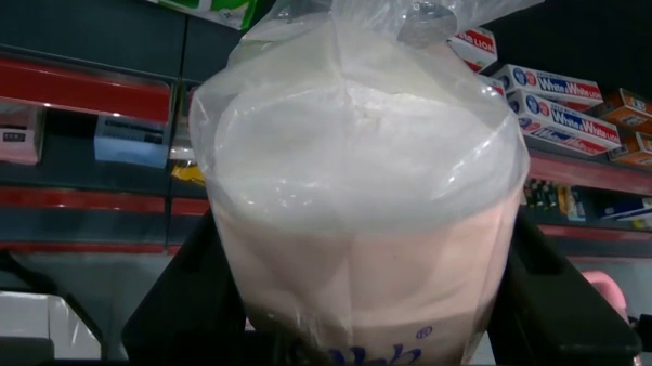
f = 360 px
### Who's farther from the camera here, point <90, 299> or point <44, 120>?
point <90, 299>

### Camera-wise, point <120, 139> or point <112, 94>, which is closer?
point <112, 94>

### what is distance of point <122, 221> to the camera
939 mm

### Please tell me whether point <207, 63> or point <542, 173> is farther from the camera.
point <542, 173>

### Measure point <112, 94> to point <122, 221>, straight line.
734 mm

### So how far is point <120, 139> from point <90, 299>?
552 mm

